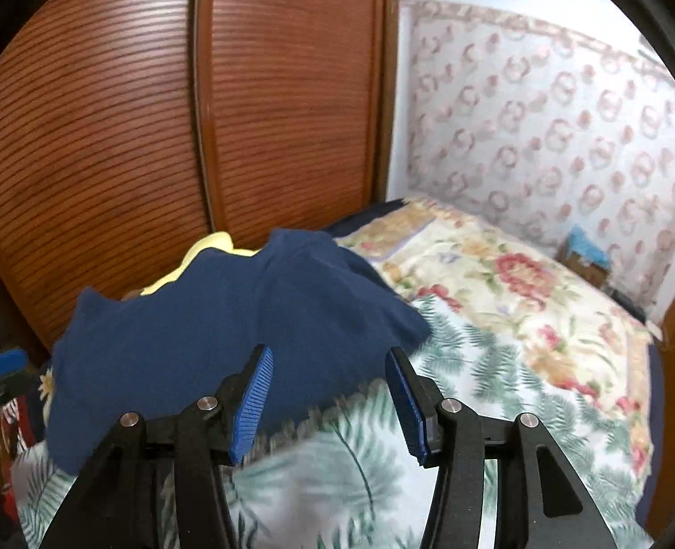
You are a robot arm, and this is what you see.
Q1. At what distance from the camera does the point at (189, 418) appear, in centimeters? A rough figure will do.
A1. Approx. 6cm

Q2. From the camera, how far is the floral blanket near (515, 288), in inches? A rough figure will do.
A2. Approx. 31in

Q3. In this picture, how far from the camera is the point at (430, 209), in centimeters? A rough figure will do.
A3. Approx. 115cm

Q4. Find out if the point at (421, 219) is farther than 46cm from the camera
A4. Yes

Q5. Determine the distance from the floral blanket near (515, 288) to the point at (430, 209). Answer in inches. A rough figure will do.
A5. Approx. 21in

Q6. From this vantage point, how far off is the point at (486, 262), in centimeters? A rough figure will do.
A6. Approx. 91cm

